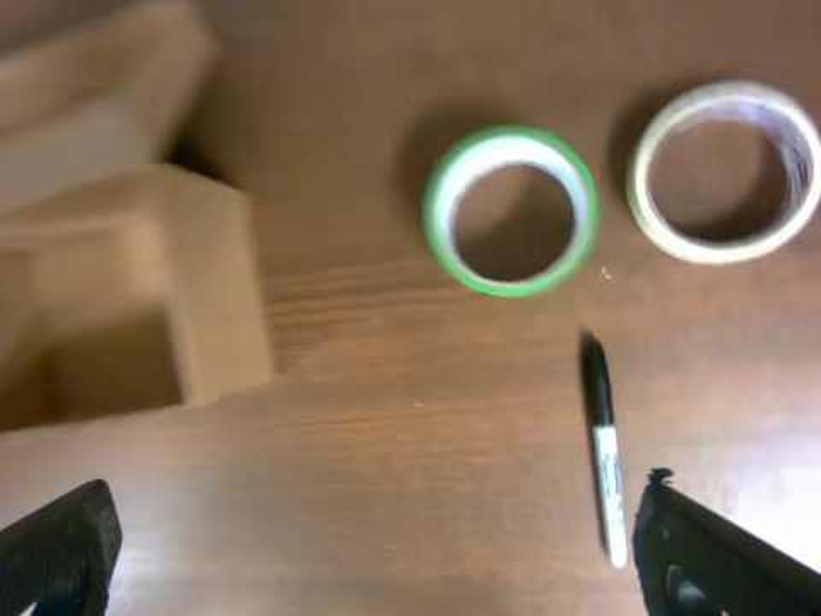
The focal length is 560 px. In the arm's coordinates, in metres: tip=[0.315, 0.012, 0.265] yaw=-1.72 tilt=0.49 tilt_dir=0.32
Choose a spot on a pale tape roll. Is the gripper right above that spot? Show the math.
Pale tape roll: at (731, 101)
Going straight down, the gripper lands at: (481, 363)
Gap right in the picture ≈ 0.140 m
Gap up in the picture ≈ 0.151 m
Picture right, in the arm's axes = (cos(yaw), sin(yaw)) = (cos(-1.72), sin(-1.72)) = (-0.149, -0.989)
Picture up, in the arm's axes = (-sin(yaw), cos(yaw)) = (0.989, -0.149)
Move = gap right × picture right + gap up × picture up = 0.140 × (-0.149, -0.989) + 0.151 × (0.989, -0.149) = (0.128, -0.161) m
Goal = tip + move = (0.315, 0.012) + (0.128, -0.161) = (0.443, -0.149) m
Distance to move = √(0.128² + (-0.161)²) = 0.206 m
Lined up (within 0.02 m)? 0.206 ≥ 0.02, so no
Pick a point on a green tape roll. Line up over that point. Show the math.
Green tape roll: at (503, 146)
Going straight down, the gripper lands at: (481, 363)
Gap right in the picture ≈ 0.015 m
Gap up in the picture ≈ 0.127 m
Picture right, in the arm's axes = (cos(yaw), sin(yaw)) = (cos(-1.72), sin(-1.72)) = (-0.149, -0.989)
Picture up, in the arm's axes = (-sin(yaw), cos(yaw)) = (0.989, -0.149)
Move = gap right × picture right + gap up × picture up = 0.015 × (-0.149, -0.989) + 0.127 × (0.989, -0.149) = (0.123, -0.034) m
Goal = tip + move = (0.315, 0.012) + (0.123, -0.034) = (0.438, -0.022) m
Distance to move = √(0.123² + (-0.034)²) = 0.128 m
Lined up before moving (within 0.02 m)? 0.128 ≥ 0.02, so no
